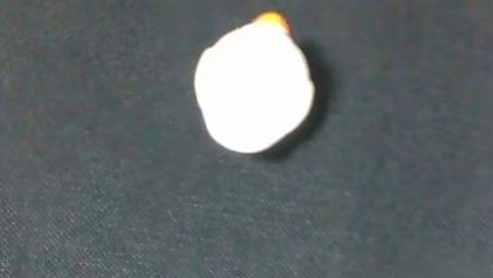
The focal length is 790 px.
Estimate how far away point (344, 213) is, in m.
0.34
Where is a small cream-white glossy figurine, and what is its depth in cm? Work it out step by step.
Location: (254, 88)
Edge pixels: (226, 34), (279, 141)
Size in pixels = √((279 - 226)² + (141 - 34)²) = 119 px
Actual size ≈ 4.7 cm
Depth = focal length · actual size / size in pixels = 790 · 4.7 / 119 = 31.2 cm
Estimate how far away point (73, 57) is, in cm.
33.9
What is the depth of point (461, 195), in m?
0.34
